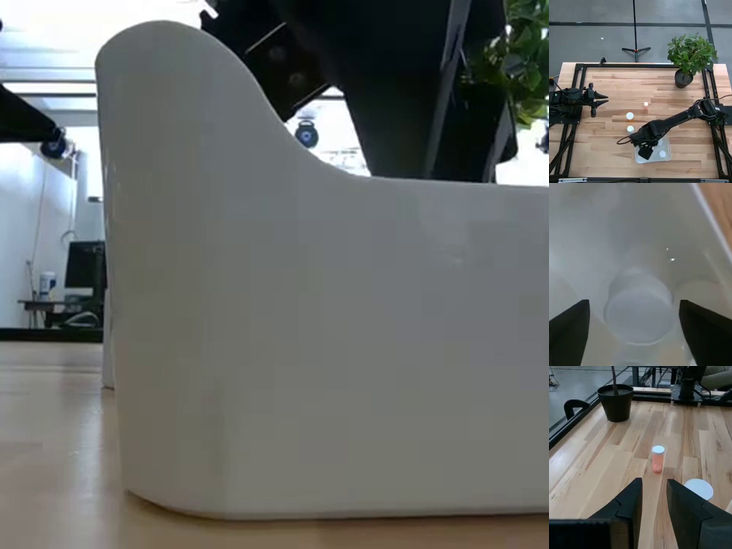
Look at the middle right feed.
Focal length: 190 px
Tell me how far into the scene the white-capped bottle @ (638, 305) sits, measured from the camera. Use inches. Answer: 3.7 in
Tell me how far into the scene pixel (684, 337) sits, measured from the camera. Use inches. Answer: 7.7 in
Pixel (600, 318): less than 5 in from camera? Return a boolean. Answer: false
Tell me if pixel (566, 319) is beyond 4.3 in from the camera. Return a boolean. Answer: false
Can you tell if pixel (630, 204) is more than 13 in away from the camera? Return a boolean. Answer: false
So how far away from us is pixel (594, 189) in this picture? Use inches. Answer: 5.5 in
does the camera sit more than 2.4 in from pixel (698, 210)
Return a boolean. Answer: true
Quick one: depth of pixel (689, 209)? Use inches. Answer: 5.6 in
